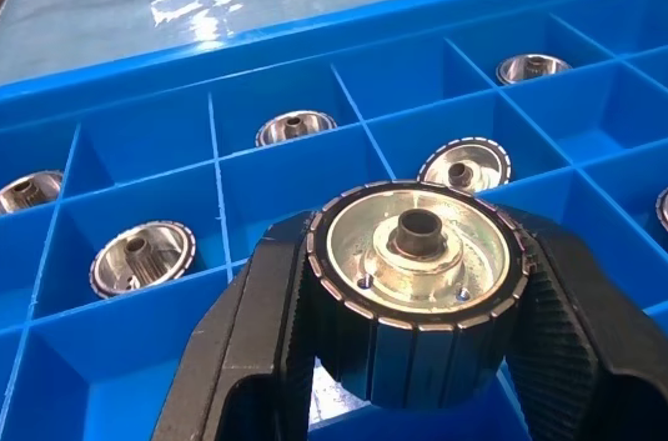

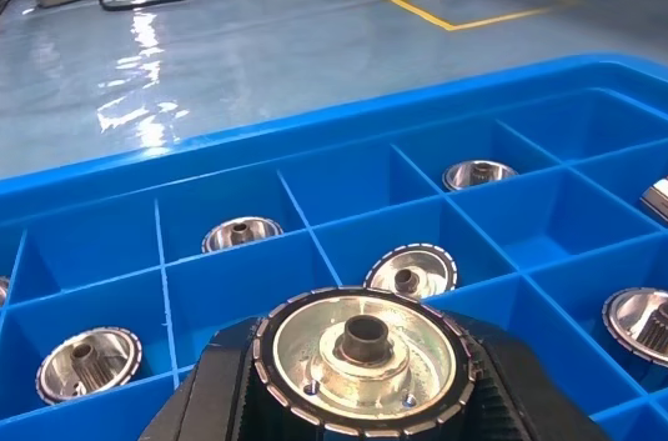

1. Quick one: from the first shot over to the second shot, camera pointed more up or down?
up
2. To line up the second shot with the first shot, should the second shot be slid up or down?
up
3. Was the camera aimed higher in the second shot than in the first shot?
yes
